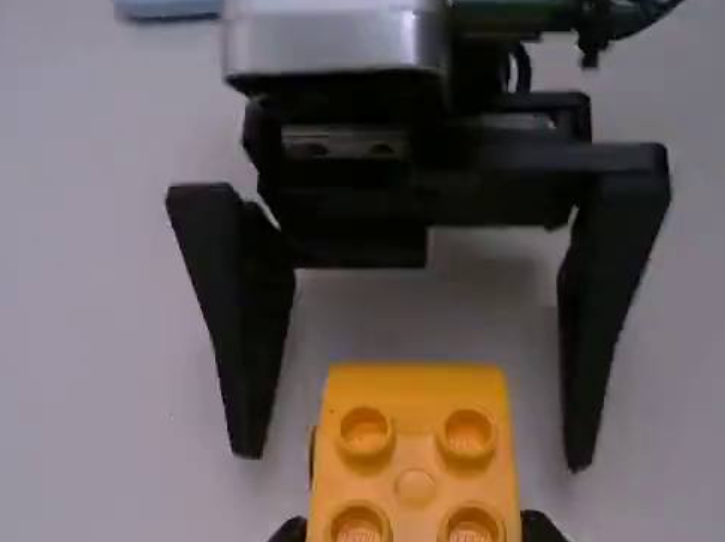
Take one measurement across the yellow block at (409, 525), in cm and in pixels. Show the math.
Physical span ≈ 3.1 cm
Opposite edges: (307, 525), (520, 525)
Span in the image = 520 − 307 = 213 px
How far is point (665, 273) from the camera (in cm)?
23.9
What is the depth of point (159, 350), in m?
0.230
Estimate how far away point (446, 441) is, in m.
0.089
